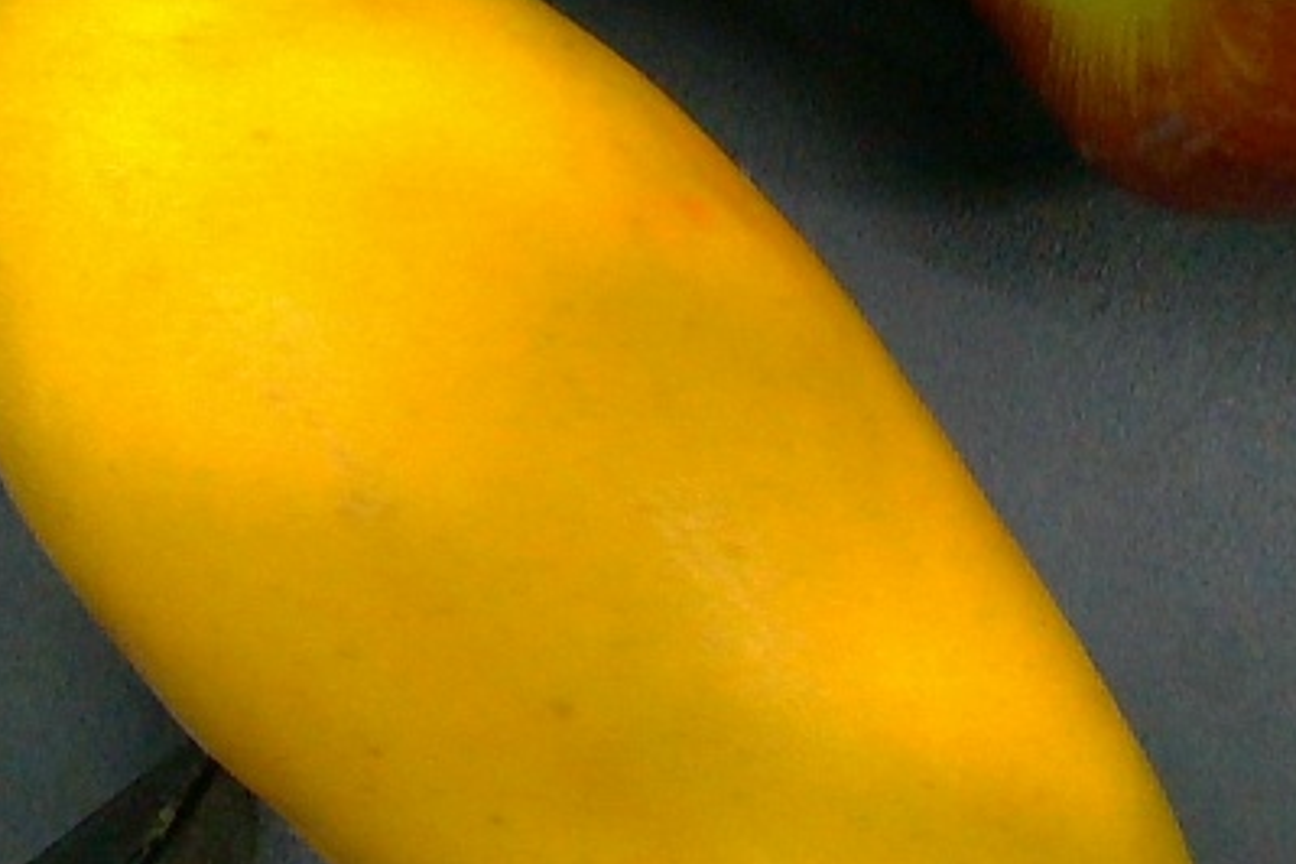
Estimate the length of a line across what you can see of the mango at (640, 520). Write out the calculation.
True size ≈ 5.2 cm
Endpoints: (301, 831), (862, 318)
Size in the image = sqrt((862 - 301)^2 + (831 - 318)^2) = 760 px
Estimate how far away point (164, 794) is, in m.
0.084
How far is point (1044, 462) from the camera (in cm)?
13.9
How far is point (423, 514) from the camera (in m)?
0.074
